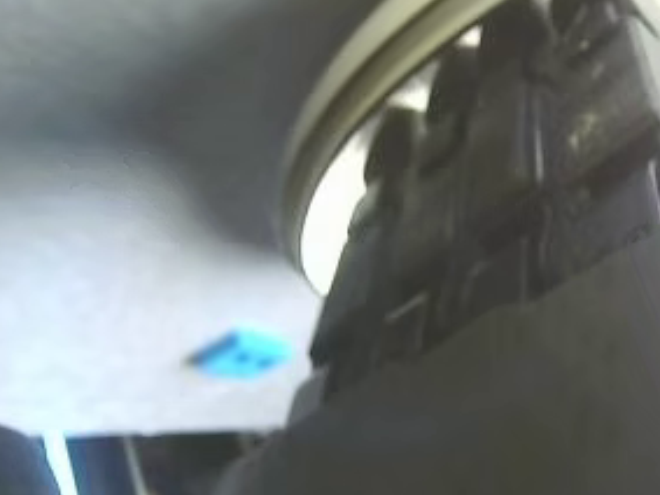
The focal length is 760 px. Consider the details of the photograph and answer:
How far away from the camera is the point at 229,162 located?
23.1cm

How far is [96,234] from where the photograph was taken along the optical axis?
0.780 ft

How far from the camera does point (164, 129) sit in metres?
0.21

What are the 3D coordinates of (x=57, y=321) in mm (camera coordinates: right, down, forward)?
(-95, 26, 276)

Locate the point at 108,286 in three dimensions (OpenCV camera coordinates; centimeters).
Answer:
(-7.5, 1.3, 26.8)

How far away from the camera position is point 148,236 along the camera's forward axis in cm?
25.0

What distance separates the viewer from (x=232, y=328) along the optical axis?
337 mm

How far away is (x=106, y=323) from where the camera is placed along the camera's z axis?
0.29 meters

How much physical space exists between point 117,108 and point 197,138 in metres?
0.03

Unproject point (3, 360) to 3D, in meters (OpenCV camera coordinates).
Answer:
(-0.116, 0.041, 0.284)

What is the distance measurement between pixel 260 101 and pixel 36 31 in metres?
0.06

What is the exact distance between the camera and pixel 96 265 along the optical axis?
0.827ft

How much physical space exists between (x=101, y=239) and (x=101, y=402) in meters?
0.14

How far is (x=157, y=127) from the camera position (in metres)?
0.20

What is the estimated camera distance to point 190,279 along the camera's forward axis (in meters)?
0.28
